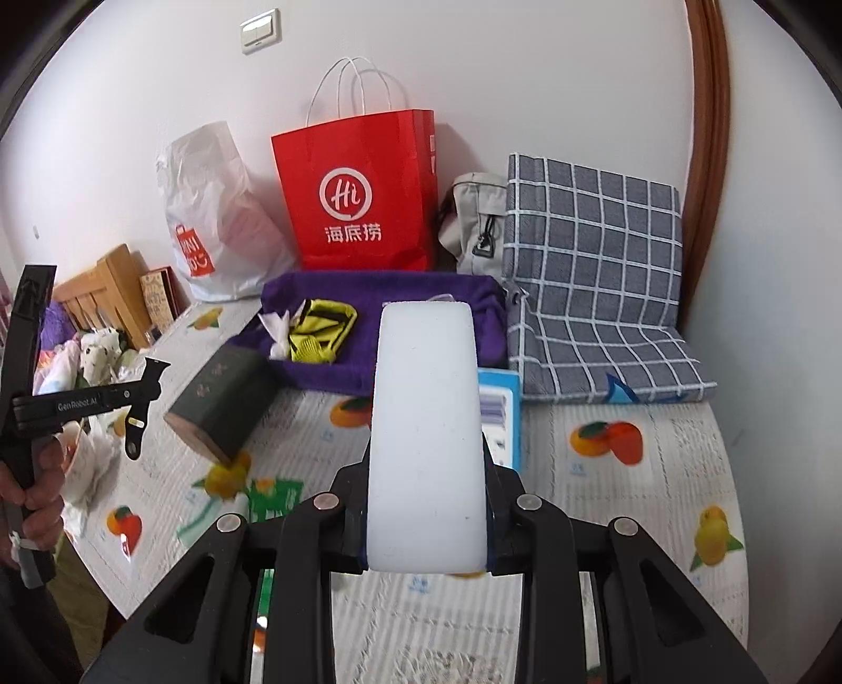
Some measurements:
The white sponge less wide than 1 centimetre? Write 1 for yes and 0 for no. 0
